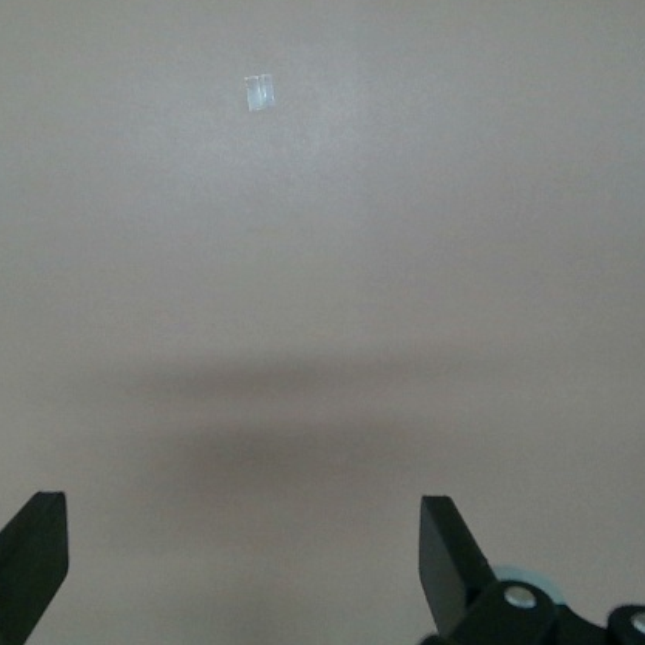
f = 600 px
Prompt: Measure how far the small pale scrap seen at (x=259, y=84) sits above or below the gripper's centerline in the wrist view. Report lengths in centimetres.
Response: Should be 20.3 cm up.

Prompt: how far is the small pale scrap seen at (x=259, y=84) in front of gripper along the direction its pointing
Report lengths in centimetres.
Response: Looks like 38.4 cm.

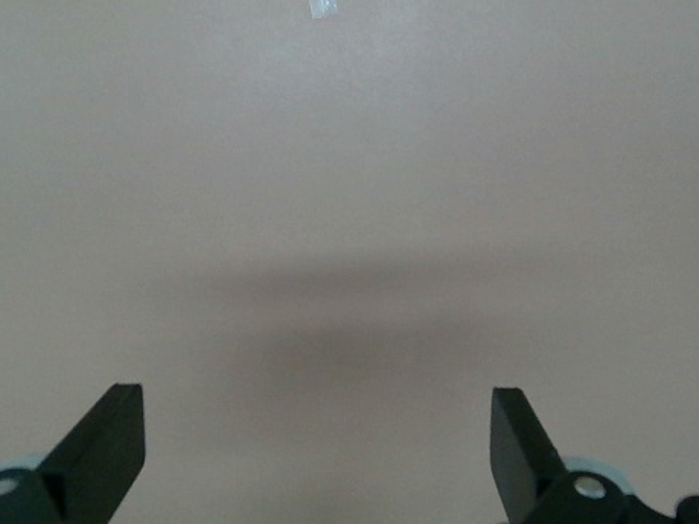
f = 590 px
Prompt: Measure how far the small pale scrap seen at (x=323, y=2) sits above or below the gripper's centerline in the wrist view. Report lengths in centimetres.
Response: Should be 18.6 cm up.

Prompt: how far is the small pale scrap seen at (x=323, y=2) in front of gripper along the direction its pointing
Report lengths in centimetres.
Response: Looks like 38.8 cm.

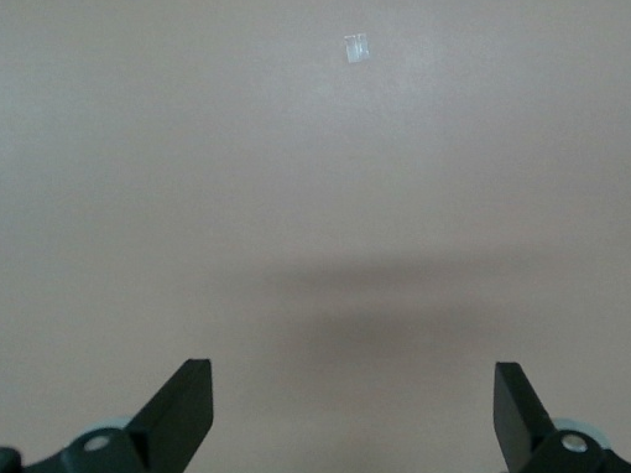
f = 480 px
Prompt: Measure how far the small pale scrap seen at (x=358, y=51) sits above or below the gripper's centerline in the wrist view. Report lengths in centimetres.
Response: Should be 18.3 cm up.

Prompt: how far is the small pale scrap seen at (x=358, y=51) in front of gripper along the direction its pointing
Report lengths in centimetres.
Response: Looks like 38.8 cm.

